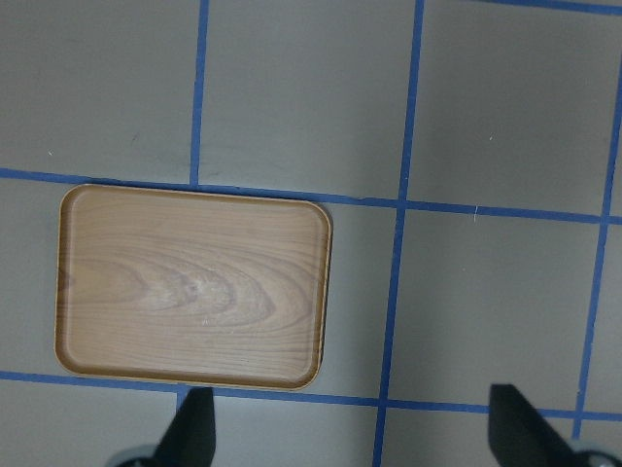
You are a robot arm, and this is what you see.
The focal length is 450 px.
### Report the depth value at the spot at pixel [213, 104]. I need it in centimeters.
51.8

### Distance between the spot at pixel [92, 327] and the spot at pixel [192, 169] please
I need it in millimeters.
222

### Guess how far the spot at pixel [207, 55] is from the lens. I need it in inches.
20.2

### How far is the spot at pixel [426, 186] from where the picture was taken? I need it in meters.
0.529

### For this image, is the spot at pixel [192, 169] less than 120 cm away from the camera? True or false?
true

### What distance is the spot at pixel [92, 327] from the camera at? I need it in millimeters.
533

